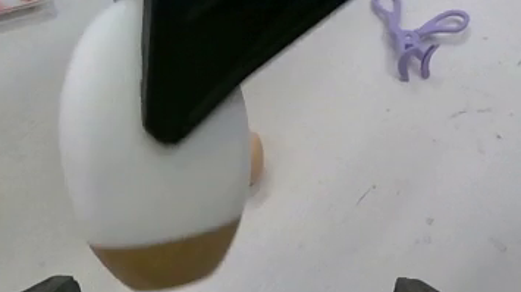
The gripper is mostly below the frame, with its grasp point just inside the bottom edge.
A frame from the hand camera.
Q: Which direction and how far sideways to align the fingertips with the smooth egg-shaped sponge located at x=112, y=148 in centimetres?
A: Left: 3.8 cm
Q: Forward distance along the gripper's pointing direction, fingertips to the smooth egg-shaped sponge located at x=112, y=148 in centimetres?
A: Approx. 4.7 cm
